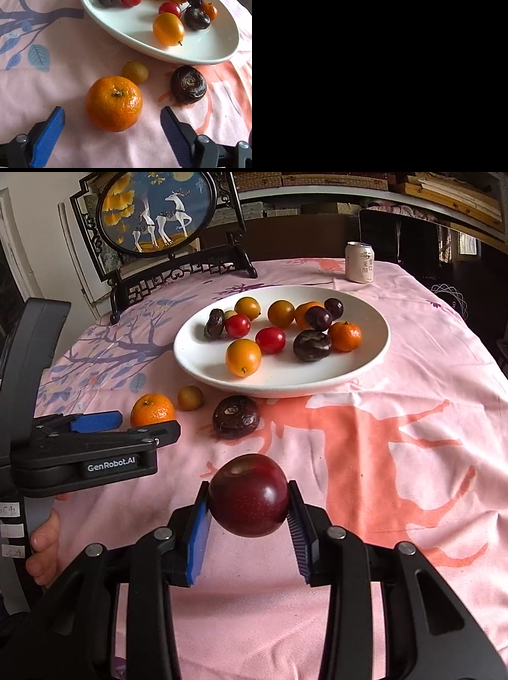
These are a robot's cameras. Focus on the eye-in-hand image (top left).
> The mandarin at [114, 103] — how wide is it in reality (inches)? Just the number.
1.7
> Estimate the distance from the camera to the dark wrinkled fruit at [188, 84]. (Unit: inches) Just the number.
5.4
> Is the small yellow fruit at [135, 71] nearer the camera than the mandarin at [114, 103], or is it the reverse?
mandarin
